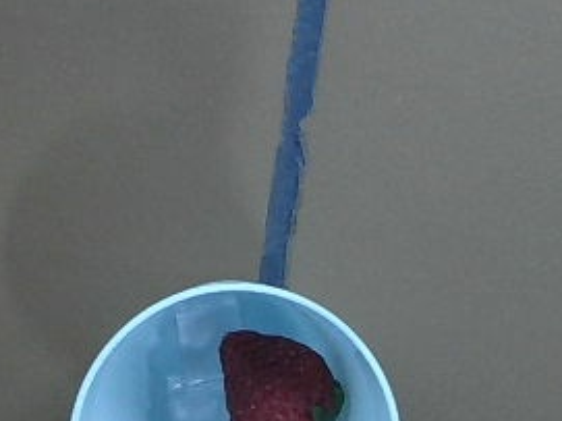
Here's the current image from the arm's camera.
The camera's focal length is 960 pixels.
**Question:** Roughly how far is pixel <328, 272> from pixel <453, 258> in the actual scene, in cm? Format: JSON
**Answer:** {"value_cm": 4.1}

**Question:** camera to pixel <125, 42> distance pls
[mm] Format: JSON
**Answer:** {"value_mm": 304}

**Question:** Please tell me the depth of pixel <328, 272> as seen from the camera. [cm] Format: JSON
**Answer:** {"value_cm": 31.3}

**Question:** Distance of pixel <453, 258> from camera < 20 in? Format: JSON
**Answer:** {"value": true}

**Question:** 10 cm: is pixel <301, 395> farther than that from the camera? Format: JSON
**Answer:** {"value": true}

